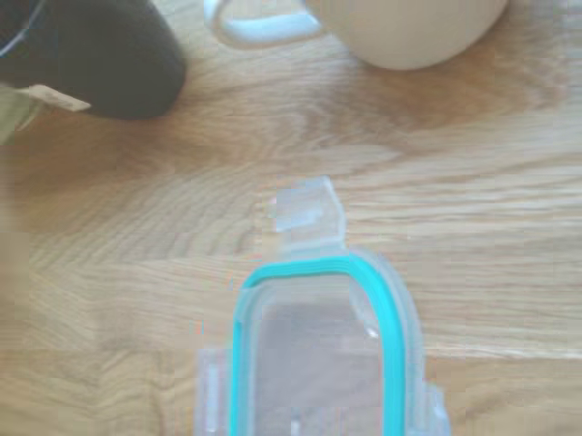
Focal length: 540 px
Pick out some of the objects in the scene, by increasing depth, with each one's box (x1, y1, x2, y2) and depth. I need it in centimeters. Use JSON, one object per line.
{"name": "white mug", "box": [204, 0, 507, 70], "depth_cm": 22.3}
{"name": "clear plastic container lid", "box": [196, 177, 450, 436], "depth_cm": 25.0}
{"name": "black cup", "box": [0, 0, 186, 119], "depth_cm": 28.2}

